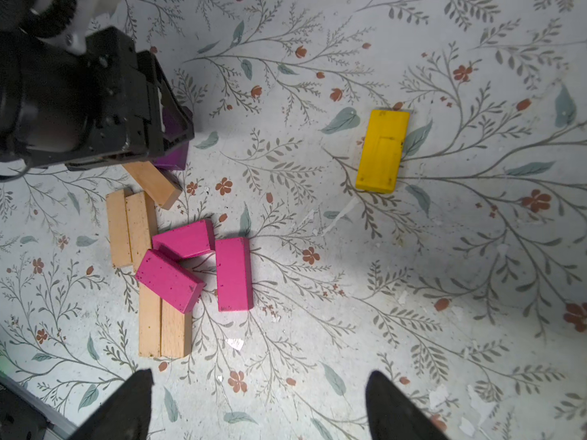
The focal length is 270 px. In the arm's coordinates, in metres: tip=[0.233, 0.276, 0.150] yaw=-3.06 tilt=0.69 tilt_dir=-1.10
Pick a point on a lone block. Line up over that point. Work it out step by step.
Lone block: at (382, 151)
Where the gripper would land: (310, 326)
Gap right in the image ≈ 0.062 m
Gap up in the image ≈ 0.130 m
Image right, in the arm's axes = (cos(yaw), sin(yaw)) = (cos(-3.06), sin(-3.06)) = (-0.997, -0.082)
Image up, in the arm's axes = (-sin(yaw), cos(yaw)) = (0.082, -0.997)
Move = gap right × image right + gap up × image up = 0.062 × (-0.997, -0.082) + 0.130 × (0.082, -0.997) = (-0.051, -0.135) m
Target = tip + move = (0.233, 0.276) + (-0.051, -0.135) = (0.182, 0.141) m
Length of the move = √((-0.051)² + (-0.135)²) = 0.144 m
Lined up before the move (within 0.02 m)? 0.144 ≥ 0.02, so no
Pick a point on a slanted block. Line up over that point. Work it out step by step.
Slanted block: at (157, 185)
Where the gripper would land: (310, 326)
Gap right in the image ≈ -0.148 m
Gap up in the image ≈ 0.124 m
Image right, in the arm's axes = (cos(yaw), sin(yaw)) = (cos(-3.06), sin(-3.06)) = (-0.997, -0.082)
Image up, in the arm's axes = (-sin(yaw), cos(yaw)) = (0.082, -0.997)
Move = gap right × image right + gap up × image up = -0.148 × (-0.997, -0.082) + 0.124 × (0.082, -0.997) = (0.158, -0.111) m
Target = tip + move = (0.233, 0.276) + (0.158, -0.111) = (0.391, 0.165) m
Length of the move = √(0.158² + (-0.111)²) = 0.193 m
Lined up before the move (within 0.02 m)? 0.193 ≥ 0.02, so no
